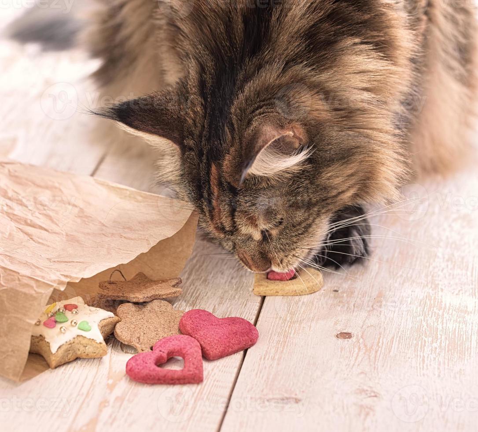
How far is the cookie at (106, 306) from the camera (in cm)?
107.1
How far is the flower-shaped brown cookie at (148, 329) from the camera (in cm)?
105.6
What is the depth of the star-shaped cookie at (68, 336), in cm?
102.6
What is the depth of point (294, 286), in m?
1.099
